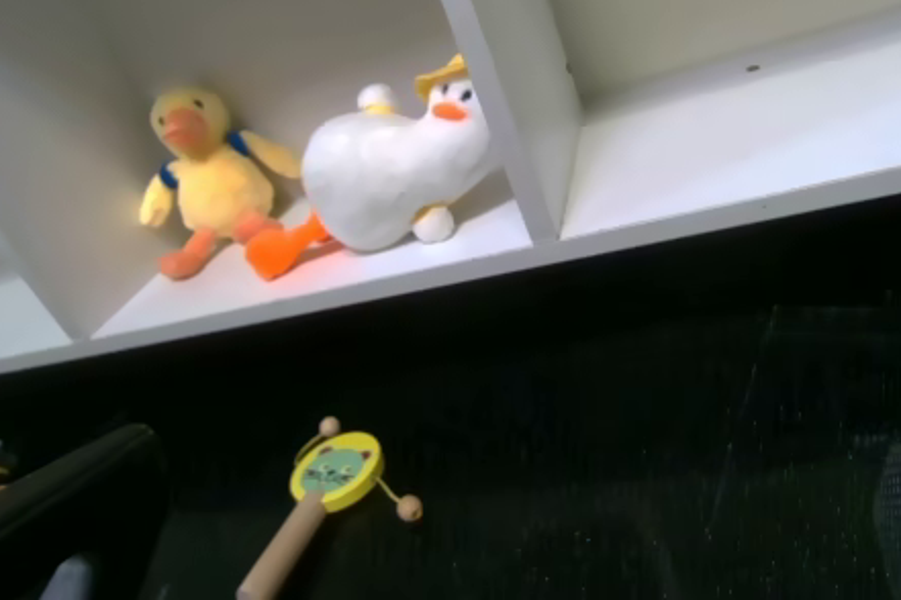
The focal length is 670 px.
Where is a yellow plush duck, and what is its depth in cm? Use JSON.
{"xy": [203, 174], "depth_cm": 46.0}
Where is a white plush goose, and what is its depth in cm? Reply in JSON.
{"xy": [387, 168], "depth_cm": 34.4}
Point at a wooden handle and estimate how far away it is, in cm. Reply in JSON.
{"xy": [285, 547], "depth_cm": 31.4}
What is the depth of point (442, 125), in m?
0.341
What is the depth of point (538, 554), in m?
0.281
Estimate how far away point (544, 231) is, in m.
0.318
